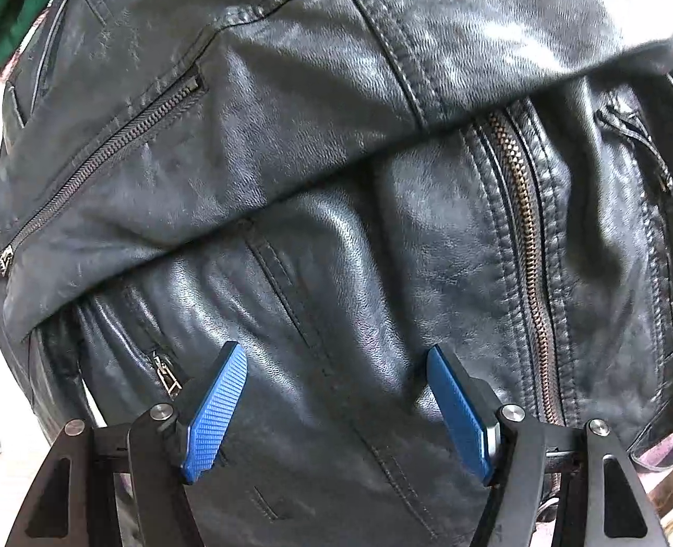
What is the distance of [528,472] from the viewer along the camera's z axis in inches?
1.76

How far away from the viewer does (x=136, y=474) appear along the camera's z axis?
4.5 centimetres

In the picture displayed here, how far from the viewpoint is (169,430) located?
6.2cm

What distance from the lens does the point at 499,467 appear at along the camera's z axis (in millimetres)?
54

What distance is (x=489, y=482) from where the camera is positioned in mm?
53

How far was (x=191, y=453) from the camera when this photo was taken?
0.194ft

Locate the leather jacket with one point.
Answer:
(337, 145)
